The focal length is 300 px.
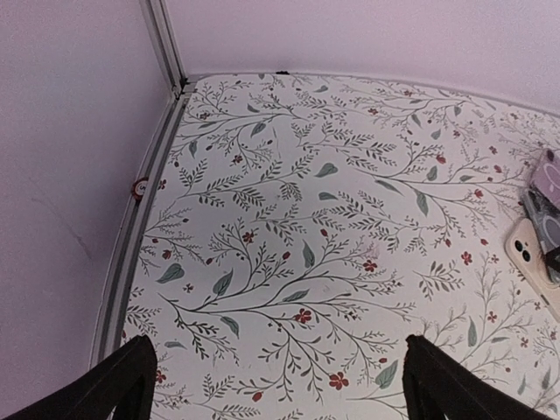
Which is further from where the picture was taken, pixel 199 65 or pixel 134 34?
pixel 199 65

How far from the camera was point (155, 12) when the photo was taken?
383 millimetres

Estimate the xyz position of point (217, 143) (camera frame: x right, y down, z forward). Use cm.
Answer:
(-8.4, -8.8, 40.6)

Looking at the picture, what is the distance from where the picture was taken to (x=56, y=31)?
0.216 meters

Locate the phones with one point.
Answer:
[542, 236]

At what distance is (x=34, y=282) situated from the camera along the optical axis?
22.4 cm

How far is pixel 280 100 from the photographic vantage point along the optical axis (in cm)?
44.7

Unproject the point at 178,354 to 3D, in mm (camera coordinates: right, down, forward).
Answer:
(-101, 152, 268)

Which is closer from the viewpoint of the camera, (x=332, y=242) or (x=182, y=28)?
(x=332, y=242)

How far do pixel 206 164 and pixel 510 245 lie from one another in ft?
1.362

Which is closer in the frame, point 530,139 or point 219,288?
point 219,288

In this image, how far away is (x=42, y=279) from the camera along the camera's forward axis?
9.28 inches

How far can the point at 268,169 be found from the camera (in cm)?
37.9

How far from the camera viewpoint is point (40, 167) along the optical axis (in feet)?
0.768

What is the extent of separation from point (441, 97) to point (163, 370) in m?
0.577

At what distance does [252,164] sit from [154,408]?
311 millimetres

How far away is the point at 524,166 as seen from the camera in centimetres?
37.4

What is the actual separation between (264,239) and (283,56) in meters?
0.336
